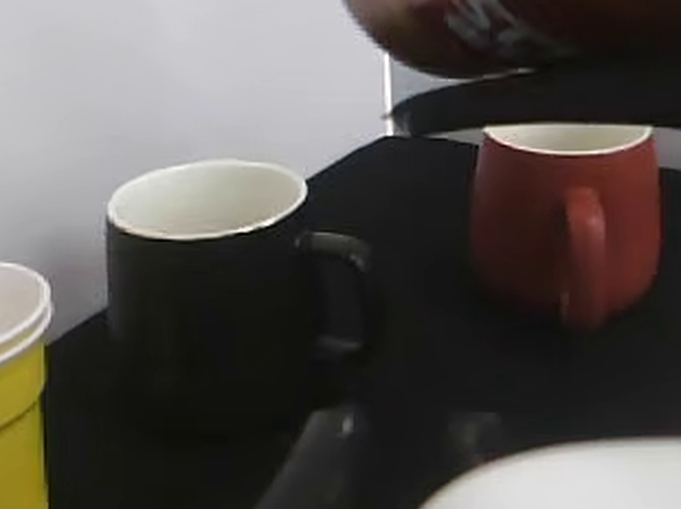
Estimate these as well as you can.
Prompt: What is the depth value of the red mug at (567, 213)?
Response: around 47.9 cm

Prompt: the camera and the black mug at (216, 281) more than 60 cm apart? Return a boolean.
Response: false

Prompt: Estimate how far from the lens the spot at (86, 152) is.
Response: around 51.4 cm

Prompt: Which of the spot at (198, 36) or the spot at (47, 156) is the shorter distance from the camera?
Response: the spot at (47, 156)

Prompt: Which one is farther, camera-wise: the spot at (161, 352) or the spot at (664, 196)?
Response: the spot at (664, 196)

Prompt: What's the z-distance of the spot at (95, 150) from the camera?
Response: around 52.0 cm

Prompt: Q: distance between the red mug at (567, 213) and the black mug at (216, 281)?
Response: around 16.4 cm

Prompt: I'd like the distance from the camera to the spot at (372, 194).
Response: around 65.4 cm

